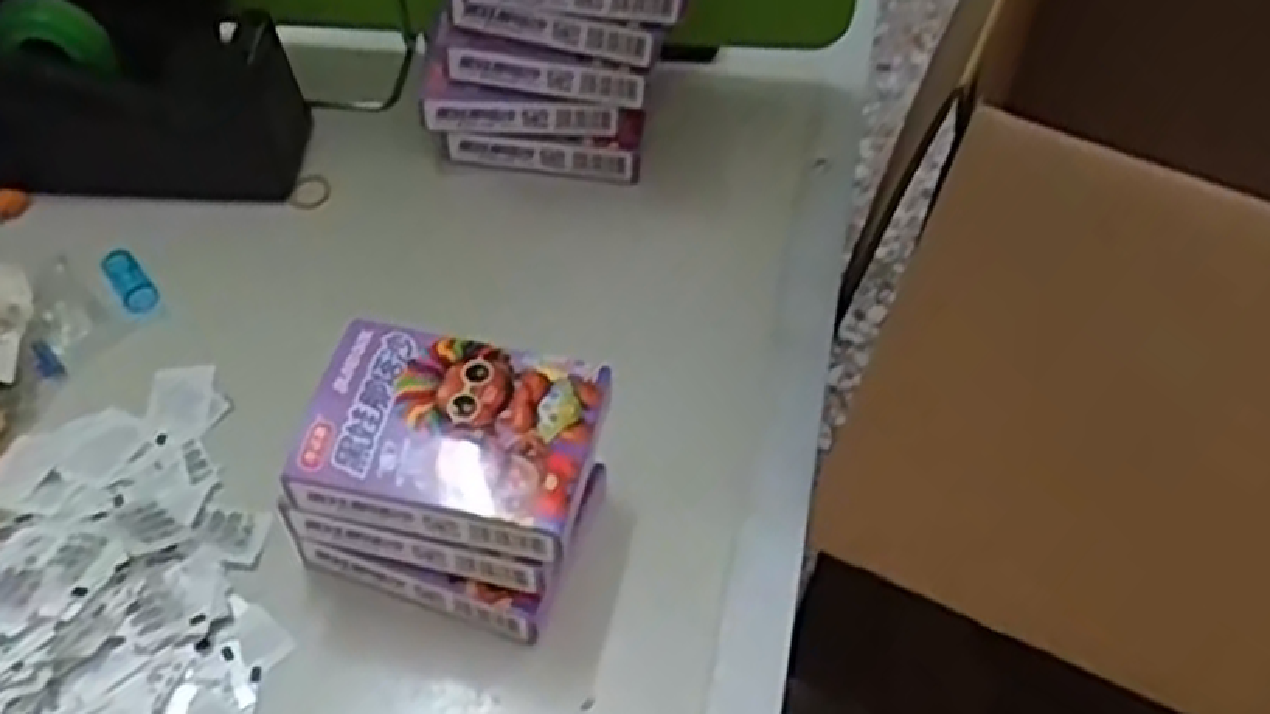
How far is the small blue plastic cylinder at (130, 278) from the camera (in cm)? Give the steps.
Edges: (108, 253), (150, 311)
Actual size ≈ 3.0 cm
Size in pixels = √((150 − 108)² + (311 − 253)²) = 72 px
Focal length ≈ 1200 px
Distance from the camera = focal length × actual size / size in pixels = 1200 × 3.0 / 72 = 50.0 cm
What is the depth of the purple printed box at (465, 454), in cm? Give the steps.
Edges: (309, 406), (591, 467)
Actual size ≈ 9.4 cm
Size in pixels = √((591 − 309)² + (467 − 406)²) = 289 px
Distance from the camera = focal length × actual size / size in pixels = 1200 × 9.4 / 289 = 39.0 cm
